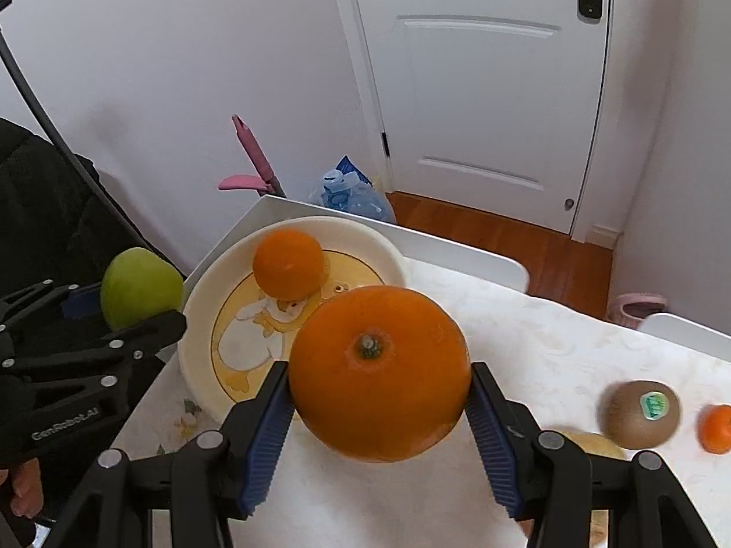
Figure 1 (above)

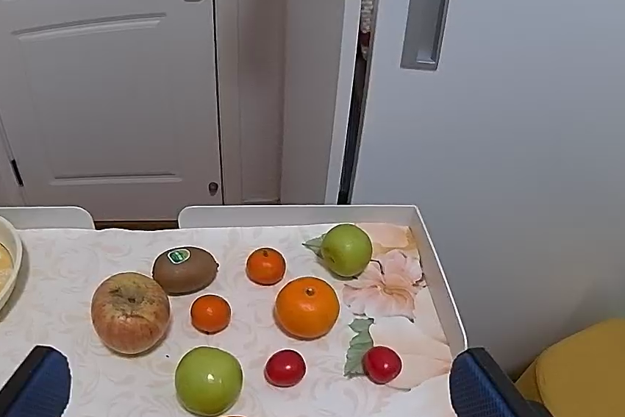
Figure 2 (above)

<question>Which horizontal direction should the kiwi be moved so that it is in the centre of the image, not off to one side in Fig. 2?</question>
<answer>right</answer>
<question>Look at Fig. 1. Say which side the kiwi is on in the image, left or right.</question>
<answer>right</answer>
